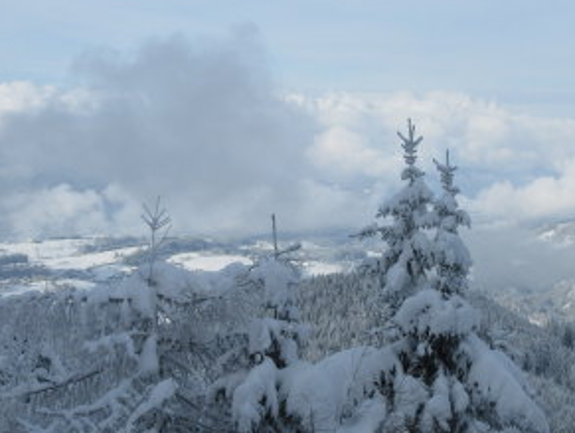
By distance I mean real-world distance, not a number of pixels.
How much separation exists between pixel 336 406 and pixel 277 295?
1.52 m

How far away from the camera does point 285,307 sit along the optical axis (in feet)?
31.6

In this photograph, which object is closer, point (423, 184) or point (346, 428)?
point (346, 428)

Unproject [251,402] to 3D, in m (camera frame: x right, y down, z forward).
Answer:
(-0.37, 2.07, 8.54)

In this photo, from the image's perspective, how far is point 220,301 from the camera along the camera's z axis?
386 inches

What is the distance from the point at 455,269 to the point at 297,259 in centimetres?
221

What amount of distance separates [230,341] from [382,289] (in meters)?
2.24

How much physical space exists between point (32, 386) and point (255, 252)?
3021mm

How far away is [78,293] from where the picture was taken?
10213 mm

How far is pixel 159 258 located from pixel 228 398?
205 cm

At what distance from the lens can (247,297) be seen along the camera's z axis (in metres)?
9.99

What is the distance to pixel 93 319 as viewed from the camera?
10204 millimetres

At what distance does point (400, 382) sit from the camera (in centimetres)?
984

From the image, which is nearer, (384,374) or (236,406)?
(236,406)

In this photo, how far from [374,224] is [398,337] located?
1.70 meters

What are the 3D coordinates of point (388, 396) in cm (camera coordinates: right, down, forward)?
(137, 243, 1011)

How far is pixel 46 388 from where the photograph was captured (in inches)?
370

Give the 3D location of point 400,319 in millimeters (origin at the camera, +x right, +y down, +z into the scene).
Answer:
(1482, 1353, 9815)

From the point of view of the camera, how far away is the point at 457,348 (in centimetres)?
994

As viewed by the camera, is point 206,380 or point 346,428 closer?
point 346,428

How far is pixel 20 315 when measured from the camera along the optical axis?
13.0 m
